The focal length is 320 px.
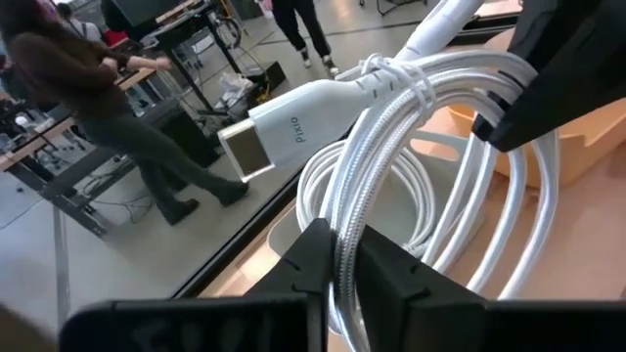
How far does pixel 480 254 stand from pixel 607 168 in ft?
0.515

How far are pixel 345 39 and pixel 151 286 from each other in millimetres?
3269

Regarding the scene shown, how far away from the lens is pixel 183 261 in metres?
2.034

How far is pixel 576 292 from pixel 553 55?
0.210 metres

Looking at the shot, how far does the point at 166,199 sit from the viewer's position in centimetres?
243.0

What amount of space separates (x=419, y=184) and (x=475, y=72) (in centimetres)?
23.9

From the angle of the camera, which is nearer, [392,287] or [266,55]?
[392,287]

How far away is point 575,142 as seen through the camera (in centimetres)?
26.6

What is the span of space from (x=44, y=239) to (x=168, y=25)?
2.405 meters

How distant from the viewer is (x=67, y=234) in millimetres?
3017

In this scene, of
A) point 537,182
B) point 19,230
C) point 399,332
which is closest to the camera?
point 399,332

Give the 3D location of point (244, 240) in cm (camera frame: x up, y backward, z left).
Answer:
(-8.5, -44.4, 10.0)

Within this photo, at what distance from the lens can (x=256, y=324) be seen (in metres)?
0.035

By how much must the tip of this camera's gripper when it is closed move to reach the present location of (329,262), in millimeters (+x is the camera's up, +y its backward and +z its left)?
(-1, 32, 7)

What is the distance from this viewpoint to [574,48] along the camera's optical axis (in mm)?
115

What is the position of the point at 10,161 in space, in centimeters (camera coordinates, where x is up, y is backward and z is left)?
(11.0, -197.1, 192.0)

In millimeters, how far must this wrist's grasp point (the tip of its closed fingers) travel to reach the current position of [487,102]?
75

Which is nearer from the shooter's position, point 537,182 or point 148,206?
point 537,182

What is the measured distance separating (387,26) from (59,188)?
11.364 feet

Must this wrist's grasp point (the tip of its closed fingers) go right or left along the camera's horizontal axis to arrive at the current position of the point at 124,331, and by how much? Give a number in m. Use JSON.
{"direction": "left", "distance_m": 0.032}

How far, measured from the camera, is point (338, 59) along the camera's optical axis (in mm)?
3424

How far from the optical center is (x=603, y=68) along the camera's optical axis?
112 millimetres

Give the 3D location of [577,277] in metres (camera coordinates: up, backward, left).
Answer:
(-0.079, -0.253, -0.212)

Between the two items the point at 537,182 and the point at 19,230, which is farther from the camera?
the point at 19,230

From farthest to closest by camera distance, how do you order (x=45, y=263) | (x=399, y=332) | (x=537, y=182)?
(x=45, y=263), (x=537, y=182), (x=399, y=332)

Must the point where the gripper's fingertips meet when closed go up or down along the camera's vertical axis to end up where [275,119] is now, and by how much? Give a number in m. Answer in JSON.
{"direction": "up", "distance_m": 0.036}

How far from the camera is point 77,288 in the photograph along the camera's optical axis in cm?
225.9
